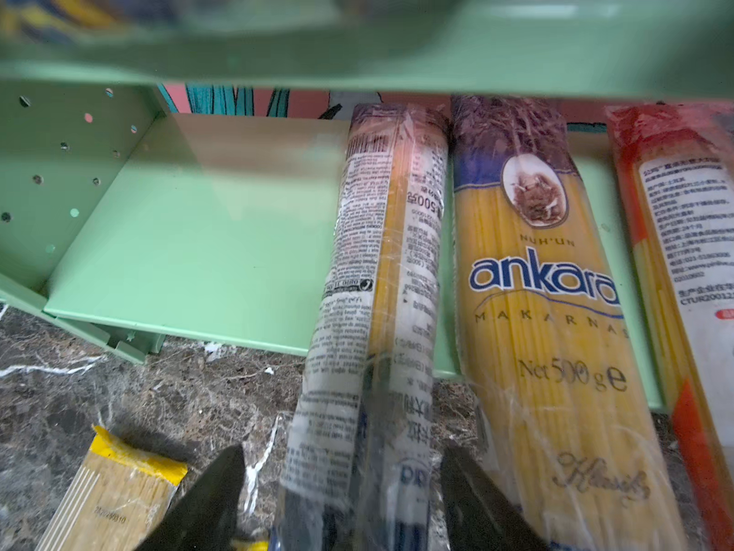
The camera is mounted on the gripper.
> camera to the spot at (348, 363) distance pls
The camera is 136mm from the spot at (348, 363).
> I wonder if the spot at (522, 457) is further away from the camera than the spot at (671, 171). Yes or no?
No.
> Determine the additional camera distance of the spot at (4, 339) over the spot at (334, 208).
Around 78mm deeper.
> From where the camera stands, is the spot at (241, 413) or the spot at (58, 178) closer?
The spot at (58, 178) is closer to the camera.
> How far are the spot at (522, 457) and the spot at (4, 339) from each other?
Looks like 492mm.
